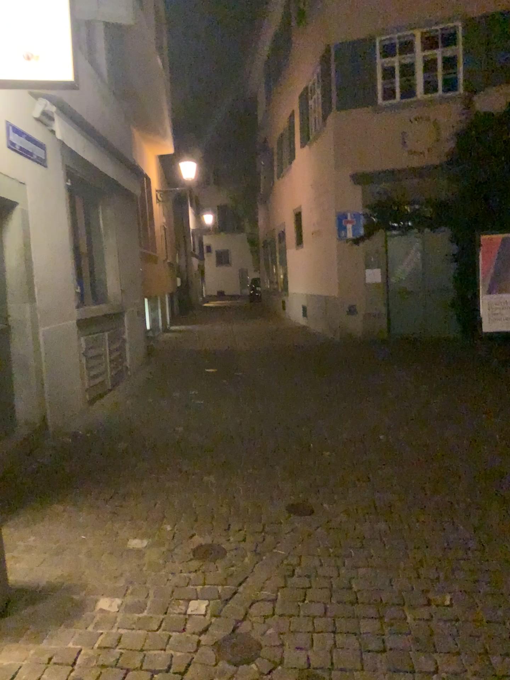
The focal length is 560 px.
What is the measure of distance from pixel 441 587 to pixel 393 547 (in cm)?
42

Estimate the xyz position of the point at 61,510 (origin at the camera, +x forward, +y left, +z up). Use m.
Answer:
(3.55, 1.21, -1.11)

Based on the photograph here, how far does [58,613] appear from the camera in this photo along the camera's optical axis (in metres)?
2.50

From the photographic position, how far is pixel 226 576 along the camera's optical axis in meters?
2.81

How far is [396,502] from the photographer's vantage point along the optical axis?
3723 millimetres

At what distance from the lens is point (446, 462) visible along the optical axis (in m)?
4.46

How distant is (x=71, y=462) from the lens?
4.42 m

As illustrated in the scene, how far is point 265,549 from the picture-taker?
309cm

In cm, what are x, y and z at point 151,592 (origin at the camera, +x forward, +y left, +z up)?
(267, 48, -123)

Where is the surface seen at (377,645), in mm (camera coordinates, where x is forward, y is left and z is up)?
(2297, -502, -1274)

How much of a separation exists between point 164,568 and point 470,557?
5.27ft

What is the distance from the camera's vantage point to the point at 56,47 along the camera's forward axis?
11.7 ft

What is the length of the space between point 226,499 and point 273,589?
111 cm

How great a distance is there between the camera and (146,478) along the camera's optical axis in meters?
4.11

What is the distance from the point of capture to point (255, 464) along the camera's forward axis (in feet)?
14.5
